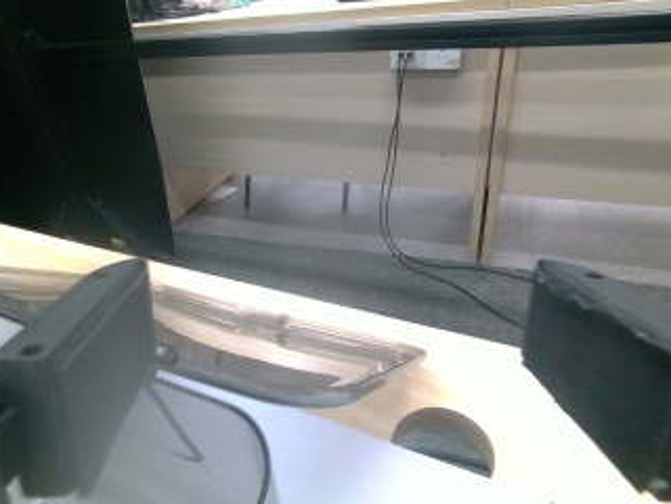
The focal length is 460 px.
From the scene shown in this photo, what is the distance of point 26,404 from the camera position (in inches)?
2.28

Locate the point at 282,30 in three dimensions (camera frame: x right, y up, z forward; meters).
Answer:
(-0.106, 0.435, 0.885)

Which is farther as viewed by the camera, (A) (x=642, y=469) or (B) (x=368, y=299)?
(B) (x=368, y=299)

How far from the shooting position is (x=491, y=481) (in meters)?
0.197

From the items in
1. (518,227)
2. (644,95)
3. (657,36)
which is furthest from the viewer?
(518,227)

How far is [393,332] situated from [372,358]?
0.026 m

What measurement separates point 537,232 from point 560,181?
354mm

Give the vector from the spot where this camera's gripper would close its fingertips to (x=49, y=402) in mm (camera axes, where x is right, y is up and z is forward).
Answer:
(-38, -14, -54)

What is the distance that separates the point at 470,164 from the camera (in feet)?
4.167

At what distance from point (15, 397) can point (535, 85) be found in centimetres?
124.7

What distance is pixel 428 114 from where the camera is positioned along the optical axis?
1221mm

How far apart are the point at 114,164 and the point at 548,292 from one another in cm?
139.2

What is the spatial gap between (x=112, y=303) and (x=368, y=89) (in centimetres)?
124.5

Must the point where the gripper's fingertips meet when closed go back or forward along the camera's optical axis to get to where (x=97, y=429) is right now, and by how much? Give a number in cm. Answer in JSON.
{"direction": "back", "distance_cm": 4.5}

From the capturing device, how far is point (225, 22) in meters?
1.180

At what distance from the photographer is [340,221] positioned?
5.674 ft

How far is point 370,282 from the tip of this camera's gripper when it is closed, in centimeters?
131.4

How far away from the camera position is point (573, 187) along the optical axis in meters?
1.225

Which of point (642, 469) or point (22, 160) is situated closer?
point (642, 469)

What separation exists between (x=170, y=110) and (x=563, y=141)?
1.189 meters

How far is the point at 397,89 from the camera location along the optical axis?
3.936 feet

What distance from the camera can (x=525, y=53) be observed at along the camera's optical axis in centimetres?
108.5

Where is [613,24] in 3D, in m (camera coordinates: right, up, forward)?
(0.404, 0.333, 0.697)

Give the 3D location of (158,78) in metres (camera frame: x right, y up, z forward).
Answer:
(-0.585, 0.572, 1.454)

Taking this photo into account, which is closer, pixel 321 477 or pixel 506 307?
pixel 321 477

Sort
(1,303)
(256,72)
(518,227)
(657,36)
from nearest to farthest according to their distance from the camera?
(1,303) → (657,36) → (256,72) → (518,227)

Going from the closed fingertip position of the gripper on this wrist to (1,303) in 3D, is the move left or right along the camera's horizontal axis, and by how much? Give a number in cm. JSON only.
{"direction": "left", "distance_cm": 13.8}
